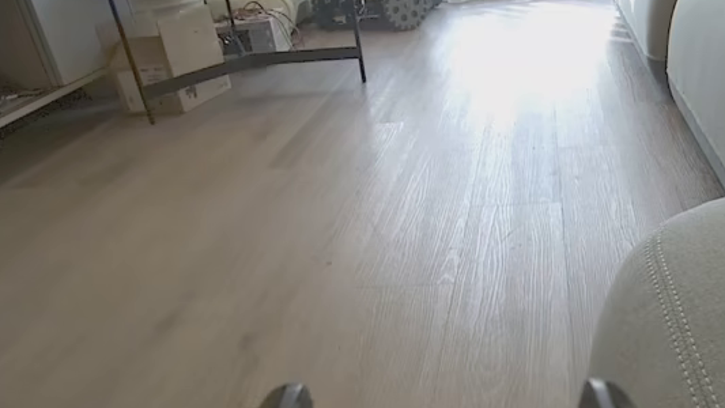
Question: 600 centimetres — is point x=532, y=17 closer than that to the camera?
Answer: Yes

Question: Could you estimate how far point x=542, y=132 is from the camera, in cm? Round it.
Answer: Estimated at 169 centimetres.

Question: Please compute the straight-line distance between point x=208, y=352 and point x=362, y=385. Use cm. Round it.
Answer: About 28 centimetres, straight-line.

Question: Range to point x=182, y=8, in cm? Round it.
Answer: Roughly 252 centimetres.

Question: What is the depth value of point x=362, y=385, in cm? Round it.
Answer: Looks like 90 centimetres.

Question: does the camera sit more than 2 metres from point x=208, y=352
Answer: No

